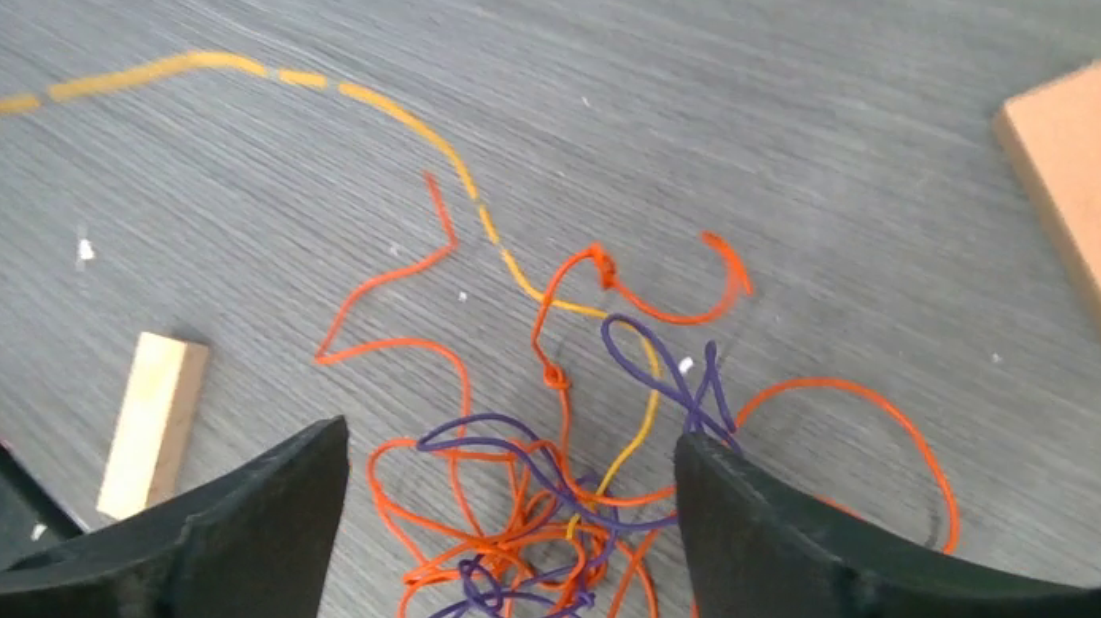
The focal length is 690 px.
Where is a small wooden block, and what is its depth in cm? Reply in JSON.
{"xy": [169, 359], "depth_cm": 27.1}
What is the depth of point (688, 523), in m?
0.14
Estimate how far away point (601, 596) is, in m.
0.21
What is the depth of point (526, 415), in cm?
22.9
